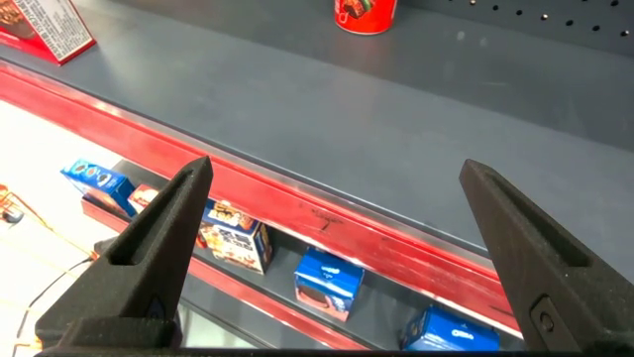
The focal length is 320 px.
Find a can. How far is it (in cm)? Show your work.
Position in the image: (364, 16)
Endpoints: (335, 17), (392, 17)
Size in pixels = 392 - 335 = 57 px
Actual size: about 7.1 cm
Distance from the camera = focal length * actual size / size in pixels = 320 * 7.1 / 57 = 39.9 cm
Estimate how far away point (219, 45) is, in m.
0.377
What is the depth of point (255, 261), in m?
0.565
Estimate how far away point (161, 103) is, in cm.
31.7
